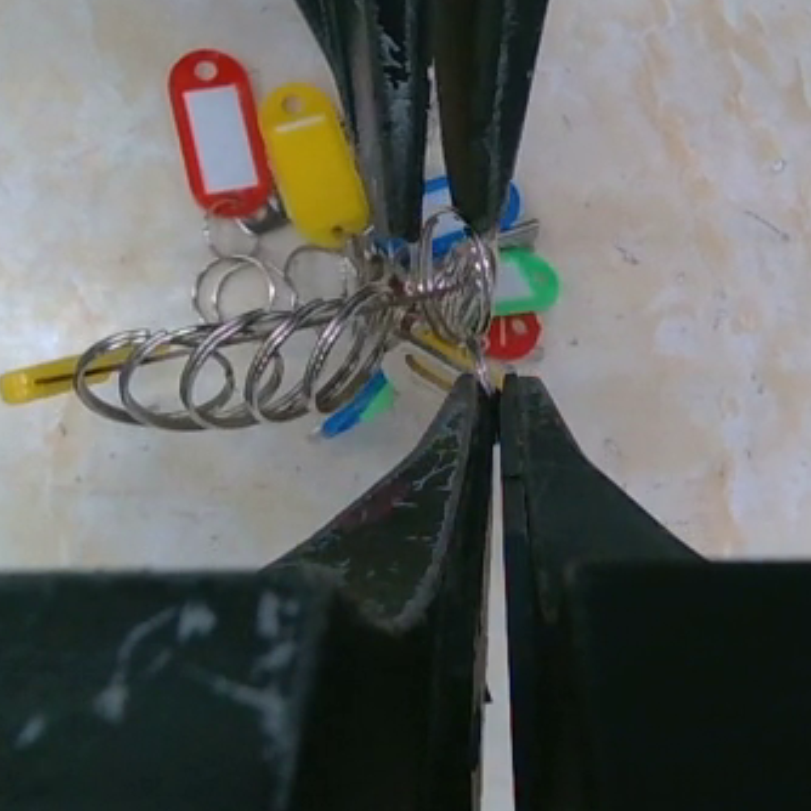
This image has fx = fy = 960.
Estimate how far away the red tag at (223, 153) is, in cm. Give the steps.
Actual size ~ 4.8 cm
Edges: (200, 52), (238, 218)
Size in pixels = sqrt((238 - 200)**2 + (218 - 52)**2) = 170 px
Depth = focal length * actual size / size in pixels = 960 * 4.8 / 170 = 27.1 cm
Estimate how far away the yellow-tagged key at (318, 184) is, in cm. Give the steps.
Actual size ~ 4.8 cm
Edges: (289, 87), (337, 247)
Size in pixels = sqrt((337 - 289)**2 + (247 - 87)**2) = 167 px
Depth = focal length * actual size / size in pixels = 960 * 4.8 / 167 = 27.6 cm
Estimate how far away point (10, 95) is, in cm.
25.0
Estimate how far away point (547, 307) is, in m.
0.29
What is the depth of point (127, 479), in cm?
24.8
